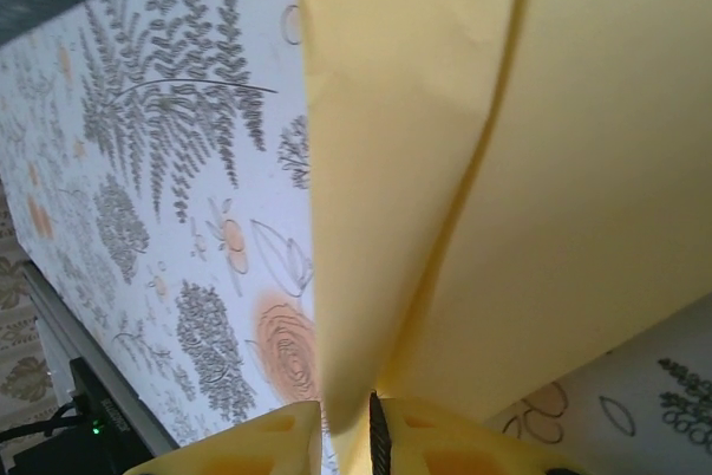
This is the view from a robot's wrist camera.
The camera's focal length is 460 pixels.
> How far should the hand move laterally to line up with the yellow paper at [577, 238], in inches?
1.3 to the right
> Need depth of the yellow paper at [577, 238] from the camera. Answer in inches. Just the number.
2.6
> I'm the arm. In my wrist camera, how far is the yellow paper at [577, 238] above or below where I'm pointing, in inches?
1.8 up
